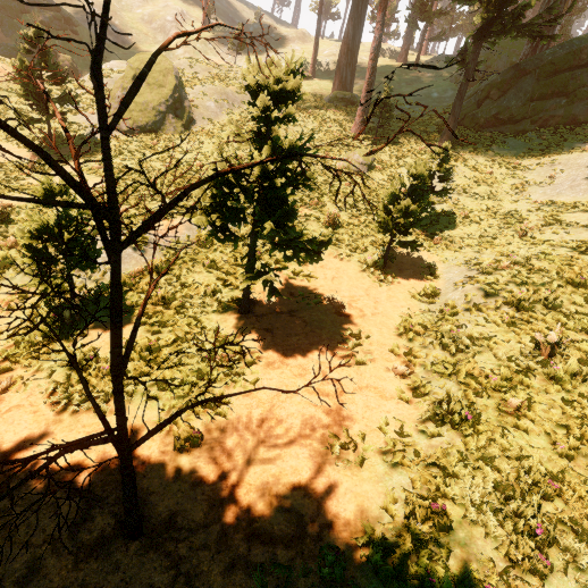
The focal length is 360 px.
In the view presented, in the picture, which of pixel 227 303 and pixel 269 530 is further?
pixel 227 303

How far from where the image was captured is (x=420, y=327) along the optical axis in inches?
392

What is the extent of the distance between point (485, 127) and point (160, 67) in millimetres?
22737

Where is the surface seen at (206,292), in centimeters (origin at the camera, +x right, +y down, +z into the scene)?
(-263, -9, 1071)

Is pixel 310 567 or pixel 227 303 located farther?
pixel 227 303

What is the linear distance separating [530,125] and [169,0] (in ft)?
197

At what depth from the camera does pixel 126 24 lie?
159 feet

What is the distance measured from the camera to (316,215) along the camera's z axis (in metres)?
15.6

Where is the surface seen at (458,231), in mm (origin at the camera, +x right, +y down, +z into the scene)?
(7040, -2777, 15750)

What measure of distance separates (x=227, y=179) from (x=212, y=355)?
3.96 metres

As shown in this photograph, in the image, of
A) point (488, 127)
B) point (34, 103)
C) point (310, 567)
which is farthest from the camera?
point (488, 127)

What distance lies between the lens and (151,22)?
51050 mm

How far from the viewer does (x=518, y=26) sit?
20.2m

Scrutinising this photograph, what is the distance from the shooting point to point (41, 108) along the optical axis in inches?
780

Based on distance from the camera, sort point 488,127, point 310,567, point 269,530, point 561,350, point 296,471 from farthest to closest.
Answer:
point 488,127 → point 561,350 → point 296,471 → point 269,530 → point 310,567

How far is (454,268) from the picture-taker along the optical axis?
1312 centimetres

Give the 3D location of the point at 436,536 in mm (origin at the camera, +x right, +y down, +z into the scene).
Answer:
(1881, 3195, 5094)

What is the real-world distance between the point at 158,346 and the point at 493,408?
279 inches

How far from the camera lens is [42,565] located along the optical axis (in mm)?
4809

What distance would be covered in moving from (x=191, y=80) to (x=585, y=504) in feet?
108

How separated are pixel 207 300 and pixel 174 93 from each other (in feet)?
61.2

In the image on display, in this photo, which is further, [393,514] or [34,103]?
[34,103]

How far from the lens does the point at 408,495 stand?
5.69 meters
